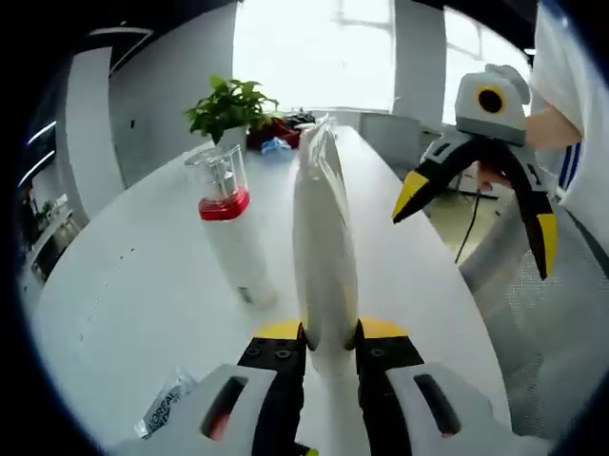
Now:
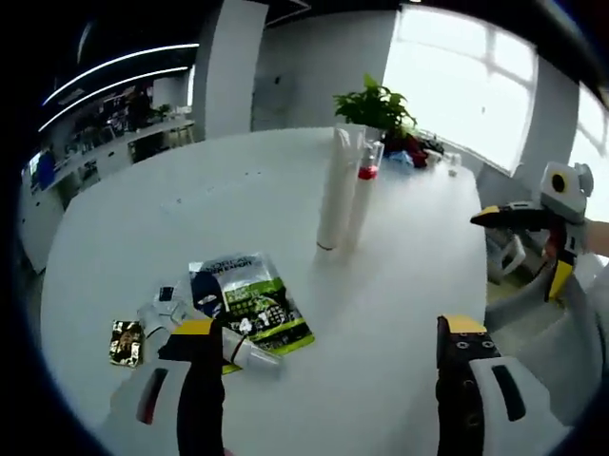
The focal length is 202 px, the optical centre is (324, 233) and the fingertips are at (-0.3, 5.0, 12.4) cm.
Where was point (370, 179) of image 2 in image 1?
[244, 209]
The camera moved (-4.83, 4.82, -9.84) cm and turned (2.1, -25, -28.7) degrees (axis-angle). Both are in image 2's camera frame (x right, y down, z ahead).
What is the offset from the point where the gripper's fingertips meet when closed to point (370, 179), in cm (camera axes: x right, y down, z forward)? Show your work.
Same point in image 1: (244, 209)
Lens distortion: too large to triangulate
Depth by eye ≈ 25.2 cm
Right of the camera ≈ 6.0 cm
Down from the camera ≈ -7.1 cm
From the fingertips = (right, down, depth) − fingertips = (6.0, -7.1, 25.2) − (-0.3, 5.0, 12.4) = (6.3, -12.1, 12.8) cm
Between the fingers? no
